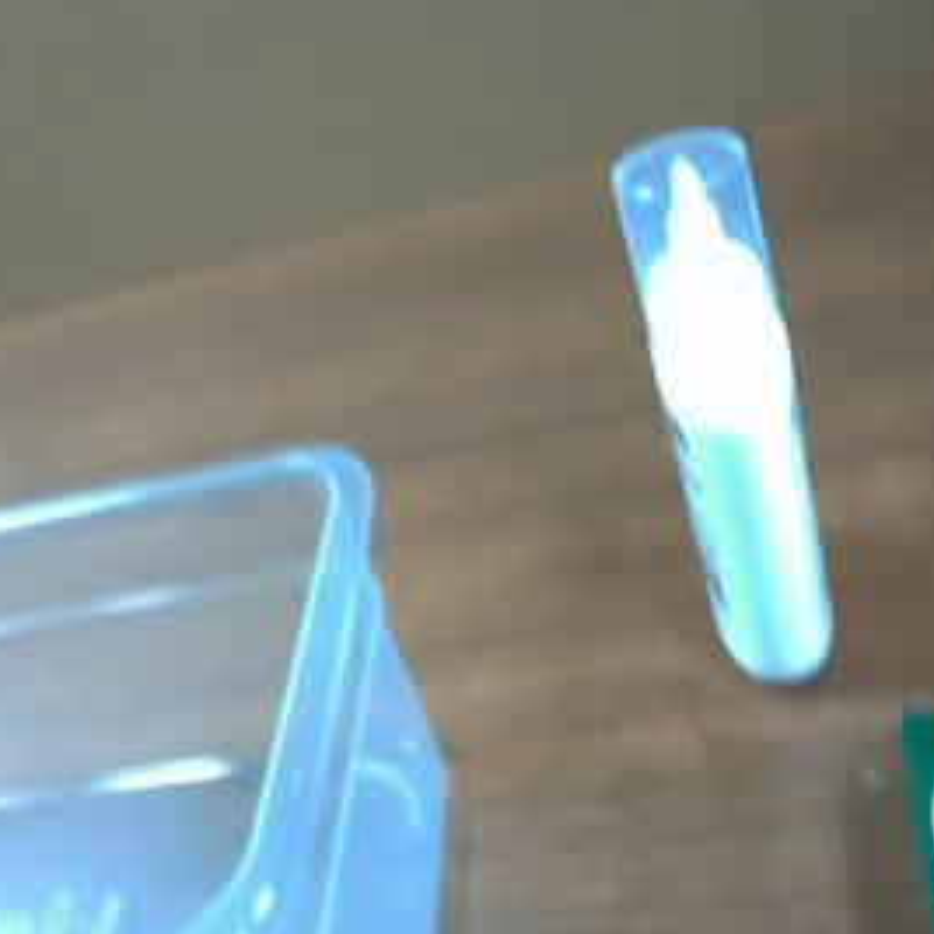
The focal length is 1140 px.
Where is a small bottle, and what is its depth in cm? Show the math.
Position in the image: (718, 344)
Opposite edges: (670, 422), (796, 393)
Size in the image = √((796 - 670)² + (422 - 393)²) = 129 px
True size ≈ 2.9 cm
Distance = focal length × true size / size in the image = 1140 × 2.9 / 129 = 25.6 cm
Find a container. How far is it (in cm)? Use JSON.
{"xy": [113, 648], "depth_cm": 31.1}
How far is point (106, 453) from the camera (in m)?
0.515
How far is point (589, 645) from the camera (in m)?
0.329
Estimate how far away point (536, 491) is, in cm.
39.6
